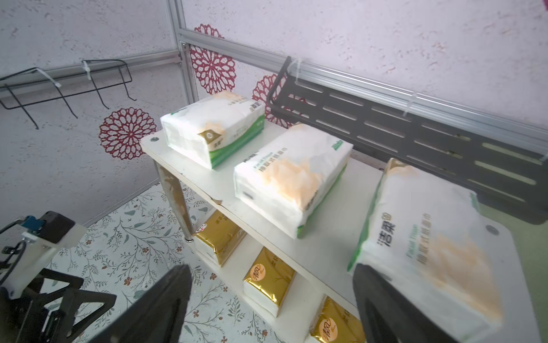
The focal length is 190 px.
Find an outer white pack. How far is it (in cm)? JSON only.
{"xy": [212, 126], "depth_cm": 25.3}
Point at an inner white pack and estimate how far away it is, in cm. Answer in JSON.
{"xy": [284, 179], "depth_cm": 19.3}
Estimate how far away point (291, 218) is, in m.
0.189
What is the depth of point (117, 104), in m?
0.577
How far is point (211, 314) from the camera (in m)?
0.448
